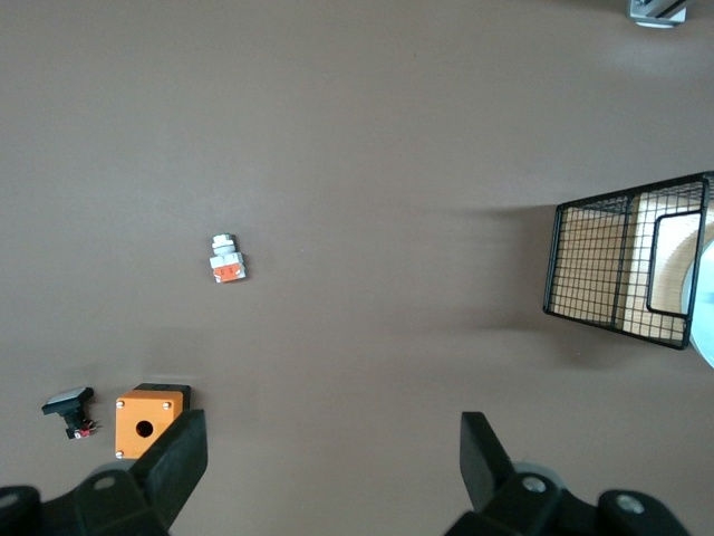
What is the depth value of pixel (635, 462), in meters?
Roughly 0.643 m
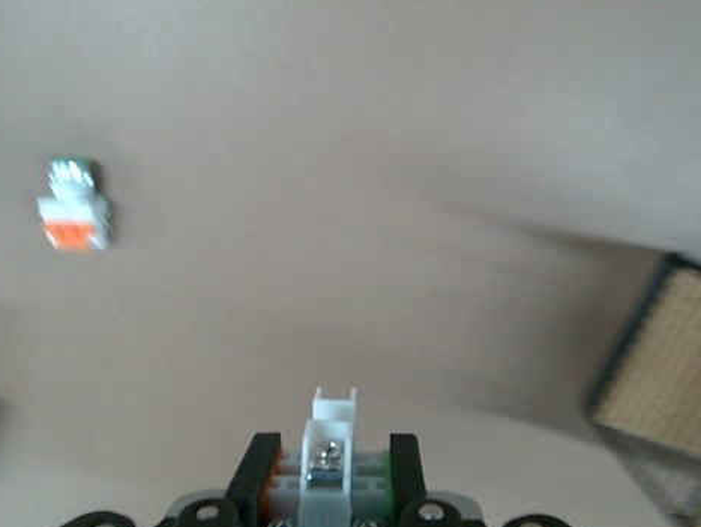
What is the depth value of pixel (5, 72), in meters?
Roughly 0.419 m
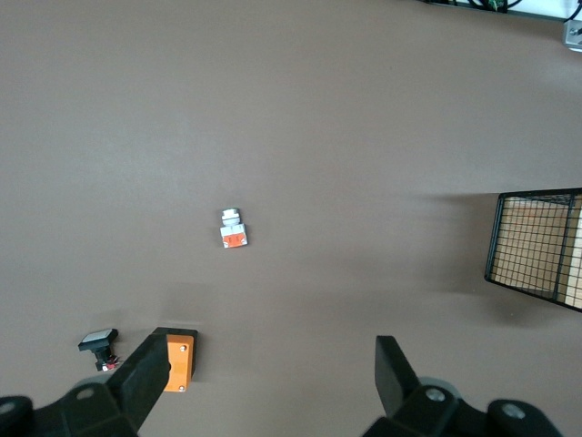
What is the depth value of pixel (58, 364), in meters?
Roughly 0.590 m
